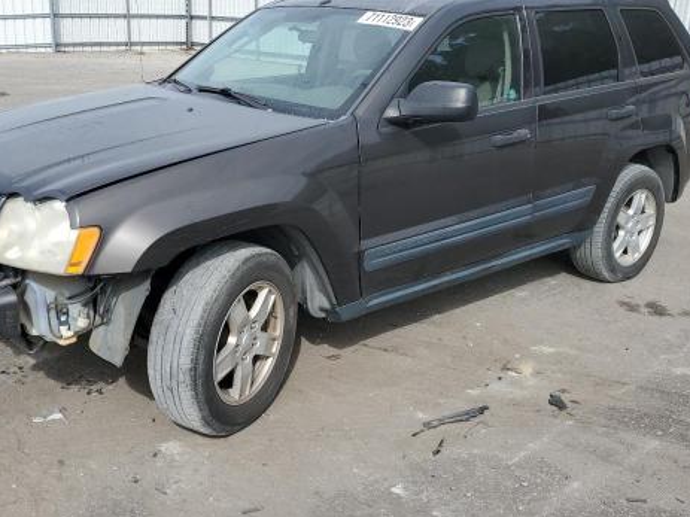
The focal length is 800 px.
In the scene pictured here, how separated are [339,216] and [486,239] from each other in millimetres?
1142

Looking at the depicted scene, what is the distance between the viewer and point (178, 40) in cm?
2896

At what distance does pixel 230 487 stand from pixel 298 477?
28 centimetres

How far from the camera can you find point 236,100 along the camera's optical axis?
4.09 m

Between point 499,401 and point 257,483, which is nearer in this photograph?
point 257,483

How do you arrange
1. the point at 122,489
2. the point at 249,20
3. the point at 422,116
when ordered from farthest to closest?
the point at 249,20
the point at 422,116
the point at 122,489

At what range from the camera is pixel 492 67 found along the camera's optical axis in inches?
172

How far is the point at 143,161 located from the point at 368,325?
6.59ft

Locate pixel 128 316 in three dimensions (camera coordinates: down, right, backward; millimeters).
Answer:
(229, -852, -3152)

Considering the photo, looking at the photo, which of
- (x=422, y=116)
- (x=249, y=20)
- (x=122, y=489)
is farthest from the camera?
(x=249, y=20)

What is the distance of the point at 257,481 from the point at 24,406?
4.06 ft

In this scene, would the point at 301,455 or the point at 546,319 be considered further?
the point at 546,319

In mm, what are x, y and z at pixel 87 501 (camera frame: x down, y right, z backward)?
(920, -977, -3044)

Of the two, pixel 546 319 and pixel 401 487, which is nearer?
pixel 401 487

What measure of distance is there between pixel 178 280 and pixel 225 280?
7.8 inches

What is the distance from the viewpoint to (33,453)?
3331mm

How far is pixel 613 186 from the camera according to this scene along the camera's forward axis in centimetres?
532

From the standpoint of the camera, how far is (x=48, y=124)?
3.79m

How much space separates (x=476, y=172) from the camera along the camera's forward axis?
423 cm

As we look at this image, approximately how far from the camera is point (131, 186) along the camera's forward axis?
3.02 m

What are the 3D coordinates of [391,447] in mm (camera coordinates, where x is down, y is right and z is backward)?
(817, 199, -3503)

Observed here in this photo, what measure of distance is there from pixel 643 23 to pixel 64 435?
4405 millimetres

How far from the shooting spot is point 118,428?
3543mm
